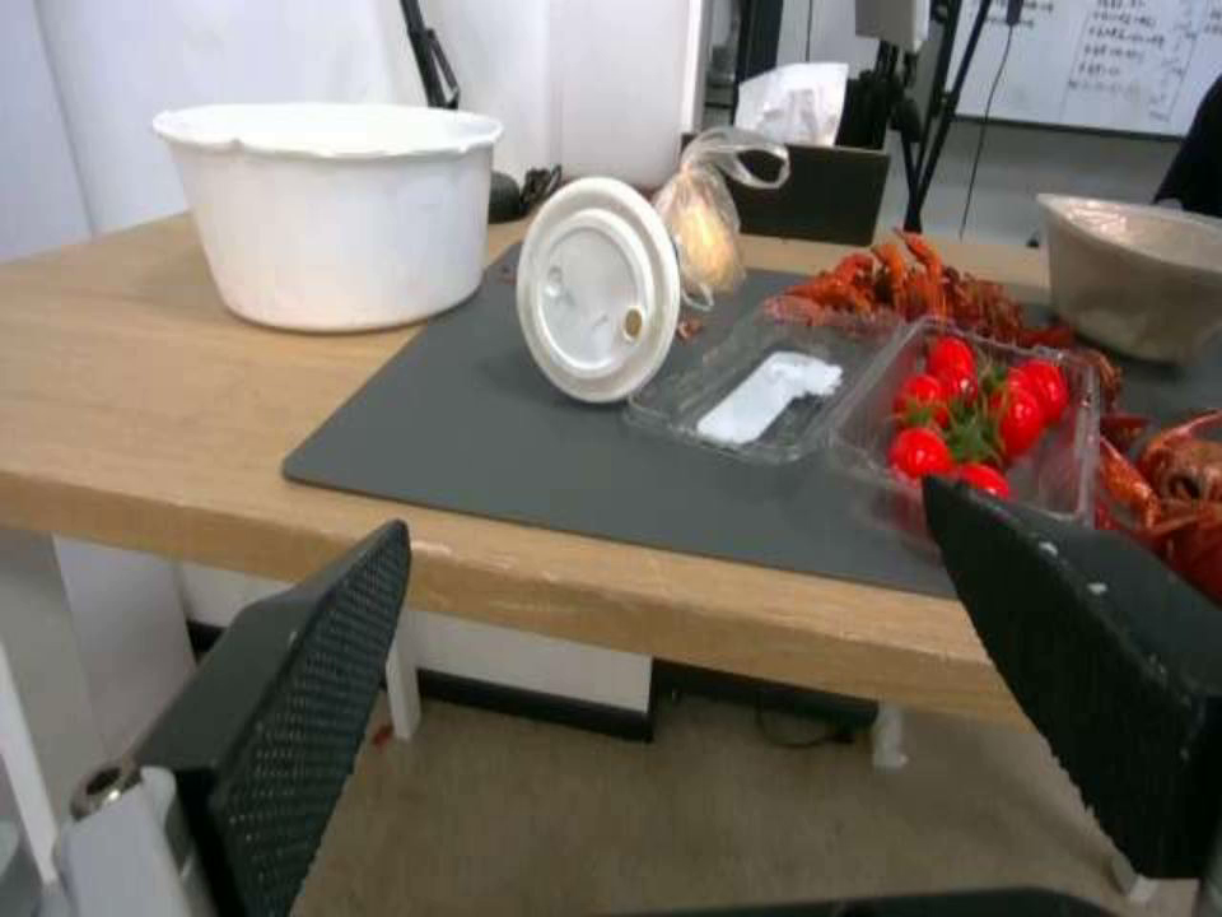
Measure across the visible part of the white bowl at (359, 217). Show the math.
Actual size ≈ 18.7 cm
Edges: (194, 217), (486, 217)
Size in pixels = 486 − 194 = 292 px
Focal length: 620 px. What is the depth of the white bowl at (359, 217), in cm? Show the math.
Distance from the camera = focal length × actual size ÷ size in pixels = 620 × 18.7 ÷ 292 = 39.7 cm
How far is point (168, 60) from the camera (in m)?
0.866
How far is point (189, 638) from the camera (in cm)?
124.7
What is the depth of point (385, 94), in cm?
83.8
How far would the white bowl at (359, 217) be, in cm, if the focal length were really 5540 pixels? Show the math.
Distance from the camera = focal length × actual size ÷ size in pixels = 5540 × 18.7 ÷ 292 = 354.8 cm
